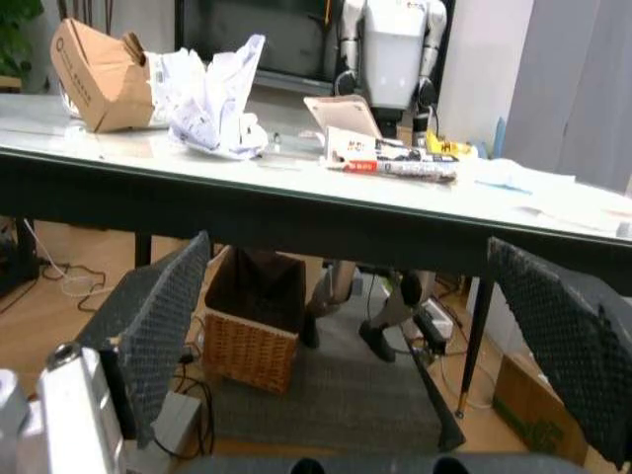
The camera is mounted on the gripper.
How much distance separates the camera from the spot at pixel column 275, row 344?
Approx. 41.0 in.
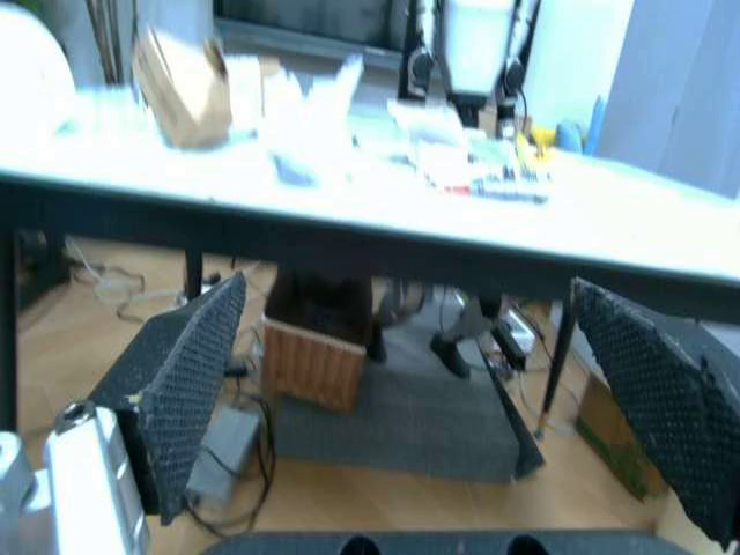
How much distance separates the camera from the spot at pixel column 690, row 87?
Approx. 55.3 in.
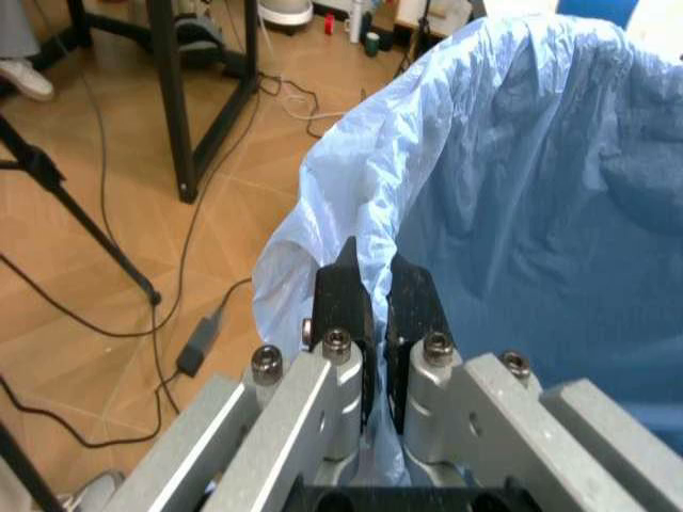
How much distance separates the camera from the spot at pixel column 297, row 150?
Approx. 61.5 in.
